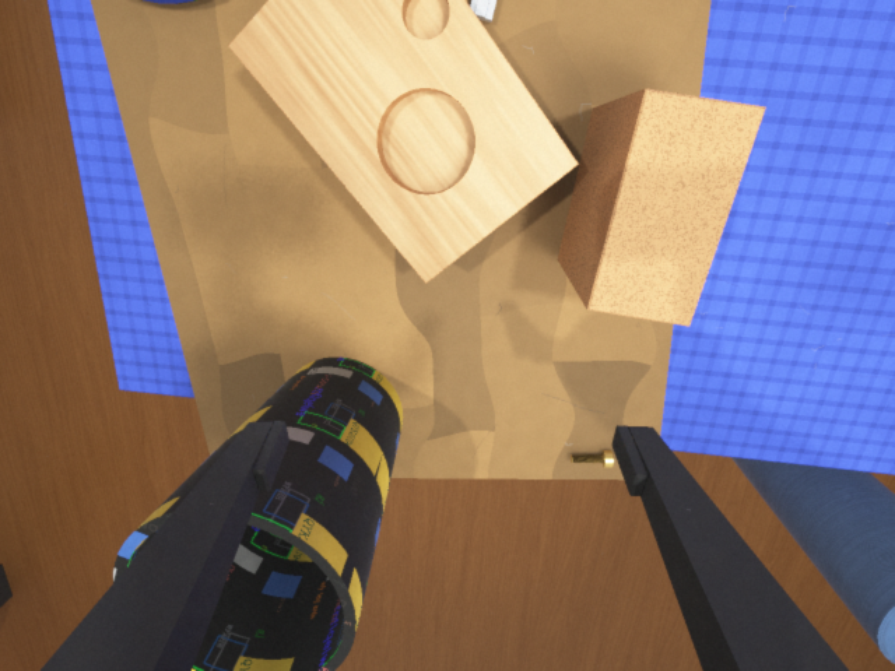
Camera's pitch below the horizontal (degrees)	69
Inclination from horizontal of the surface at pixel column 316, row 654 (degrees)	88
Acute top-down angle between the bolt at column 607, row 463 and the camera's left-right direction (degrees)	3
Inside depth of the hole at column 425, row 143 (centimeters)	1.2
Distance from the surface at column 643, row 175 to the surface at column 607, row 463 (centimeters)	20.7
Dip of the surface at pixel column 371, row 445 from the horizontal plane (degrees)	87
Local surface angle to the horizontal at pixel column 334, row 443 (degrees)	87
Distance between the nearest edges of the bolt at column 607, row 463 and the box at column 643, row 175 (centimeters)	12.2
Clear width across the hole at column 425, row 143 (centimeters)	4.3
